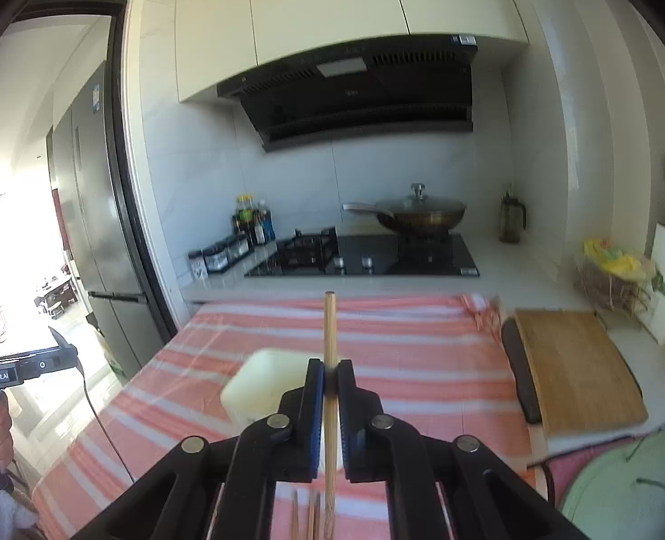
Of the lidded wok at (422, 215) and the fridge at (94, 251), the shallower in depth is the lidded wok.
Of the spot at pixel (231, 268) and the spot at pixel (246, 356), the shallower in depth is the spot at pixel (246, 356).
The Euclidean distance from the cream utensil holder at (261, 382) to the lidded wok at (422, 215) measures 63 centimetres.
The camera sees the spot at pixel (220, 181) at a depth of 115 centimetres.
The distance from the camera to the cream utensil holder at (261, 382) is 39 centimetres.
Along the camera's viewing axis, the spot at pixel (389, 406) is 42 centimetres out.
